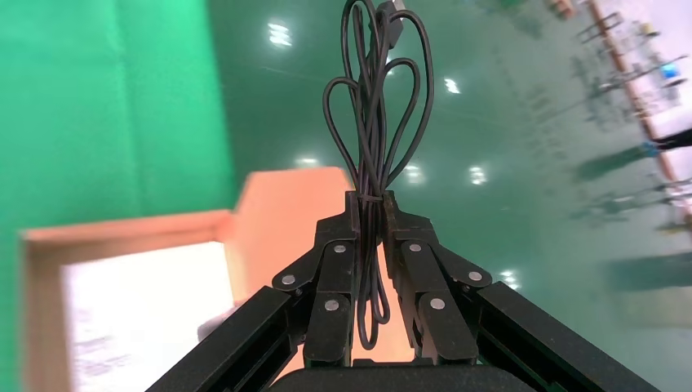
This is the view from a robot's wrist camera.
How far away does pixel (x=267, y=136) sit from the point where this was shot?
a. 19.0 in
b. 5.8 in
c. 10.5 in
a

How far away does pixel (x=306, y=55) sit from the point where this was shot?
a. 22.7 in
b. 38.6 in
a

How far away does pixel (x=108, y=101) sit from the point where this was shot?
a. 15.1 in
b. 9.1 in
a

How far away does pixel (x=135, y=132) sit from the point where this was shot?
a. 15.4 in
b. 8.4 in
a

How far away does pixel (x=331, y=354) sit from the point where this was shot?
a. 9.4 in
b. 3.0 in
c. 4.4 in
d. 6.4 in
b

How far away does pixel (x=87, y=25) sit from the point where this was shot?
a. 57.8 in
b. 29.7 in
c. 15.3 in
c

